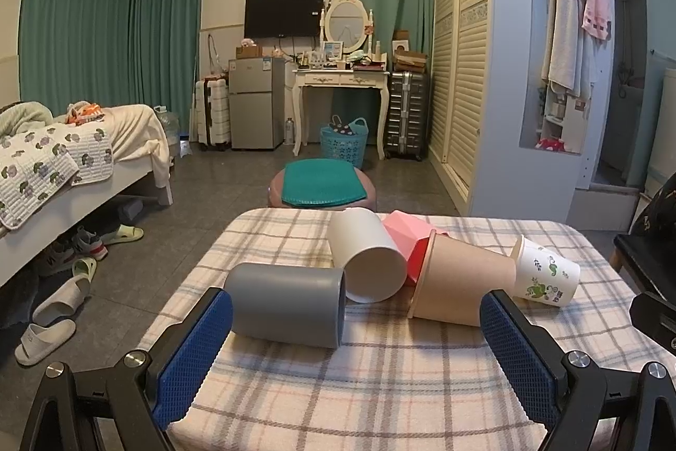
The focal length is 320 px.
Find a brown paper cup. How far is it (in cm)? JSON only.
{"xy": [458, 272], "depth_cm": 26.6}
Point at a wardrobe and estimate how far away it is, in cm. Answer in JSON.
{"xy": [490, 176], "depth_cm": 143.3}
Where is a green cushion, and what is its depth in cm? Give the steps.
Position in the image: (313, 182)
Edge pixels: (283, 183), (361, 183)
Size in the image = 361 - 283 = 78 px
Physical size ≈ 18.5 cm
Distance = focal length × physical size / size in the image = 320 × 18.5 / 78 = 75.9 cm
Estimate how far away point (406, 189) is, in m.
2.016
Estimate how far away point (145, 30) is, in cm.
264.0
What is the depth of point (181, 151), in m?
2.686
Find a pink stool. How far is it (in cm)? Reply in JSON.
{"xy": [275, 190], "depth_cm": 72.4}
